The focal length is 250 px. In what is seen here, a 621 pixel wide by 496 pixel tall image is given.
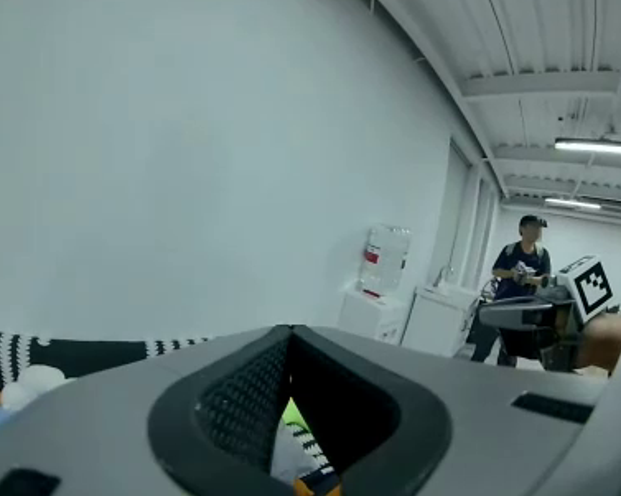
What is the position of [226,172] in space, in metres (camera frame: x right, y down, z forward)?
(-0.325, -0.290, 0.893)

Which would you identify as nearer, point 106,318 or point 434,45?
point 106,318

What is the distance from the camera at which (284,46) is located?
0.888 meters

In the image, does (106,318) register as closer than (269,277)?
Yes

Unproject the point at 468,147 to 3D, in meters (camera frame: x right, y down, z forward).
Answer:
(2.089, -1.224, 2.805)

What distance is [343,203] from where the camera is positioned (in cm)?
138.7

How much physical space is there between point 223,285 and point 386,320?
95.9 centimetres

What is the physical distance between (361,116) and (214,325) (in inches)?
53.54

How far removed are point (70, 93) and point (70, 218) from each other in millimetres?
400

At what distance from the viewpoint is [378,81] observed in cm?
135.9

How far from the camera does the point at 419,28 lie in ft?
4.226

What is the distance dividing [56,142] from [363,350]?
933 mm

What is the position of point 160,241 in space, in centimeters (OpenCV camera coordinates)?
(-53.1, -1.0, 79.6)

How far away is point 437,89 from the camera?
195.4 centimetres

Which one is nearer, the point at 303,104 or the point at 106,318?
the point at 106,318

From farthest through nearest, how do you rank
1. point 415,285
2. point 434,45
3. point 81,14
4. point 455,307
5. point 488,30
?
point 415,285 → point 455,307 → point 434,45 → point 488,30 → point 81,14

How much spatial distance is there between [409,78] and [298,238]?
1548mm

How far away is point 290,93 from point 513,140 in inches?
143.08

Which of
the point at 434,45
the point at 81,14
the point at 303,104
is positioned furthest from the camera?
the point at 434,45

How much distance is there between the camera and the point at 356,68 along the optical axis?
121.2cm

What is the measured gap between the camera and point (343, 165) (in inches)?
51.76

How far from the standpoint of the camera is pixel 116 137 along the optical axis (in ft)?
1.972

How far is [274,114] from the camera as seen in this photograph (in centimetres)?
95.9
